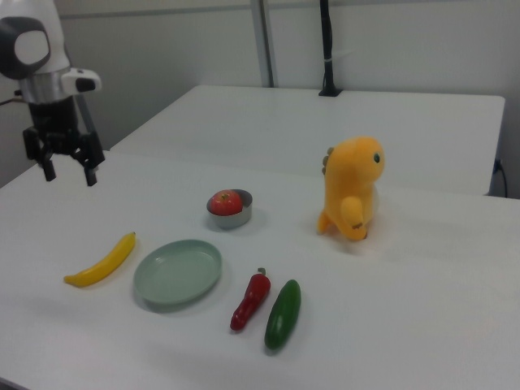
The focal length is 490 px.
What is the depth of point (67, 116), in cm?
86.0
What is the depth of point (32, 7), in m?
0.757
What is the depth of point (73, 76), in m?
0.838
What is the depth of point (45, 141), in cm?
89.1
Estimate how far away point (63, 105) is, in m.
0.850
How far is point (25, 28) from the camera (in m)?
0.724
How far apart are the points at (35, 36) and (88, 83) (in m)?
0.130
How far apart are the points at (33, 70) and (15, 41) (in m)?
0.061
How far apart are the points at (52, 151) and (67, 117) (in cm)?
8.7
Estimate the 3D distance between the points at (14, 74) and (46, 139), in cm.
18.9
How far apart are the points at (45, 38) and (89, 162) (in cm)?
22.5
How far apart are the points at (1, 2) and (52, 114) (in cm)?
18.8
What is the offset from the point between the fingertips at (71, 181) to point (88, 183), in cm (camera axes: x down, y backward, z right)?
0.4, 2.7, 4.2
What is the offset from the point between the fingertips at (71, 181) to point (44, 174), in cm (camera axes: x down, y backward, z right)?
-1.4, -0.3, -5.4
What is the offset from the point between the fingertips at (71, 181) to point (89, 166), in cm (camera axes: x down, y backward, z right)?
-2.6, 4.1, 4.8
